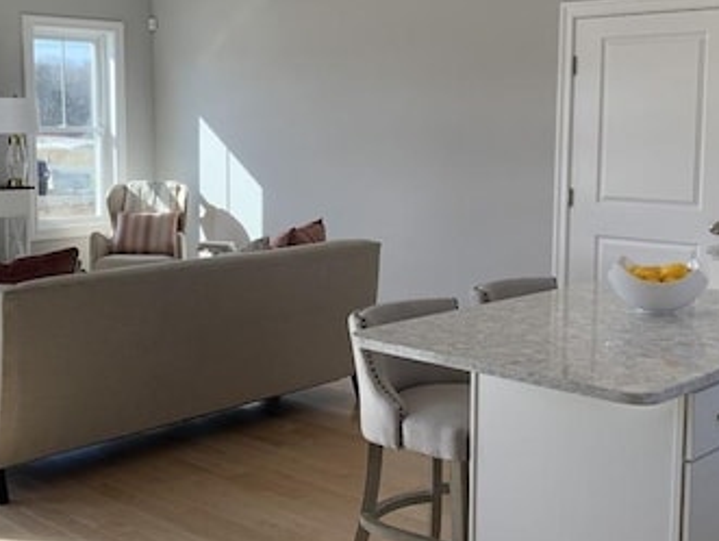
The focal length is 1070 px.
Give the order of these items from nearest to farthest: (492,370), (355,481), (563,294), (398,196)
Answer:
(492,370) < (563,294) < (355,481) < (398,196)

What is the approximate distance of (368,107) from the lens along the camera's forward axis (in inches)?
270

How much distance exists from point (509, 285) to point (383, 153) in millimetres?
3278

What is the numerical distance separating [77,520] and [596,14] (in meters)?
3.76

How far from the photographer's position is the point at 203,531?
372 cm

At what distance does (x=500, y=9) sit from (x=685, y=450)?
413 centimetres

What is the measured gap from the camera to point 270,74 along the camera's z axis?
7.42 meters

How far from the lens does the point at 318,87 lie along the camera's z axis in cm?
712

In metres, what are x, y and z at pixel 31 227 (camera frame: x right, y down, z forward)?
(-2.39, -0.32, 7.63)

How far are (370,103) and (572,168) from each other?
1.51 metres

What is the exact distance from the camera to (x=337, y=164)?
23.3 feet

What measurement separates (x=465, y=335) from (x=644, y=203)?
10.2 feet

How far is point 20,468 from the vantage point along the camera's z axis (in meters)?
4.33

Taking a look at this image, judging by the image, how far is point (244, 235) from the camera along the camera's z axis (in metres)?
7.78

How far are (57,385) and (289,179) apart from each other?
145 inches

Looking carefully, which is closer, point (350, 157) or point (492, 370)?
point (492, 370)

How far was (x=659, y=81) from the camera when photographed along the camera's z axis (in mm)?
5578

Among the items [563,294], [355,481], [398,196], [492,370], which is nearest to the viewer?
[492,370]

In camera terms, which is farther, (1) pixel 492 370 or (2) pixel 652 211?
(2) pixel 652 211

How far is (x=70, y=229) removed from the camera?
794cm

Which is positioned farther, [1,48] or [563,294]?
[1,48]

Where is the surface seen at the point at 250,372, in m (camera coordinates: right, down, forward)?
(-0.49, 0.46, 4.79)

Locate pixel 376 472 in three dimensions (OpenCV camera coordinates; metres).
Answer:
(0.05, 0.61, 3.25)
